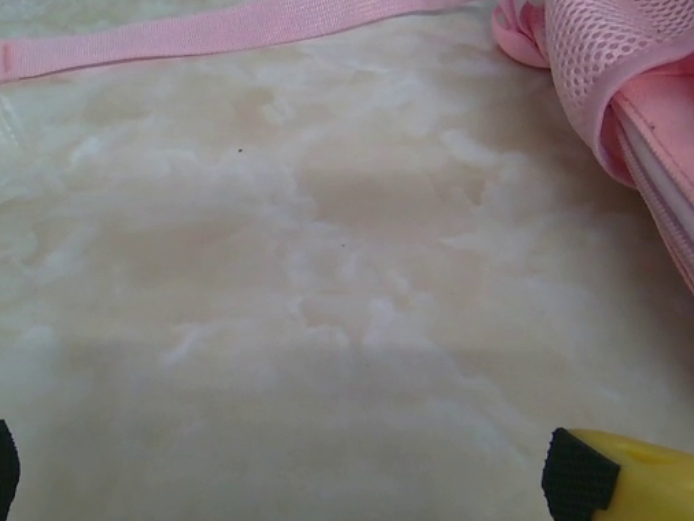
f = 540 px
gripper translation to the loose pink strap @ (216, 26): left: 1.3 inches, up: 2.2 inches, forward: 9.3 inches
